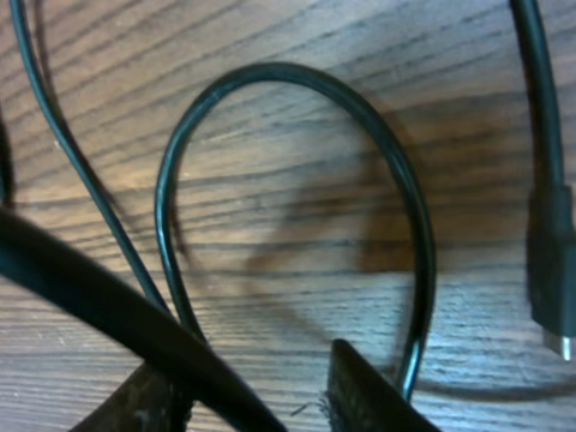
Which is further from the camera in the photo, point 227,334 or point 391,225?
point 227,334

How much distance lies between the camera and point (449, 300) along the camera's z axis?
0.365 feet

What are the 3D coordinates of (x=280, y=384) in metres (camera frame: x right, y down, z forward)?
(-0.003, 0.059, 0.137)

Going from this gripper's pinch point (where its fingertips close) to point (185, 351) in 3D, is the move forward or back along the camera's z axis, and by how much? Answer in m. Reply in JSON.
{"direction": "back", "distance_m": 0.033}

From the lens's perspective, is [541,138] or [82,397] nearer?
[541,138]

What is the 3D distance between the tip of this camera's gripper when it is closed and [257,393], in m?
0.06

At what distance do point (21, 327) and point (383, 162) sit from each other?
17.6cm

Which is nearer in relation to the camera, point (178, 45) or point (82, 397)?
point (178, 45)

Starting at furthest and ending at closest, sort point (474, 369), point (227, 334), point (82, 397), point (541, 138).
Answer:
point (82, 397) → point (227, 334) → point (474, 369) → point (541, 138)

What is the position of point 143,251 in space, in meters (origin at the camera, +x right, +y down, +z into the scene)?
(-0.052, 0.013, 0.138)

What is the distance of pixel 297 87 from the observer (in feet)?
0.35

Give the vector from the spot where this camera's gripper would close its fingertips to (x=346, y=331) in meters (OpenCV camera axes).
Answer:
(0.024, 0.002, 0.029)

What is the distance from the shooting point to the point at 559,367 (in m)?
0.11

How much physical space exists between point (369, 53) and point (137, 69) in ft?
0.23

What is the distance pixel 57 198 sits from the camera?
0.14 metres

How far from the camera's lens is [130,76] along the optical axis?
0.393ft

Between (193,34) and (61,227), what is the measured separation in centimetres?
9.1

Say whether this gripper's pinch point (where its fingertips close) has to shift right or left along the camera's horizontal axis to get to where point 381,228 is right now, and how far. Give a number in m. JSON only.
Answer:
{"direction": "right", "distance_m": 0.032}

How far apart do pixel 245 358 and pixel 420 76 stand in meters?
0.11

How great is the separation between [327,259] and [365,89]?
50 mm

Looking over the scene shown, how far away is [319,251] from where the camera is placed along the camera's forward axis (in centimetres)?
11.8

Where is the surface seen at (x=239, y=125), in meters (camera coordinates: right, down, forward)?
(-0.014, -0.027, 0.114)

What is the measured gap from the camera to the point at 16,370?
0.18 m

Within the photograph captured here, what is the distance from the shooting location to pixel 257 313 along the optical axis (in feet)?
0.43

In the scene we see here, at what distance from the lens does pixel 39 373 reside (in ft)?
0.58

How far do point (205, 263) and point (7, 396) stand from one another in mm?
152

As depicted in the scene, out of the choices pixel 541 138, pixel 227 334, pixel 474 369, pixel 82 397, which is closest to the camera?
pixel 541 138
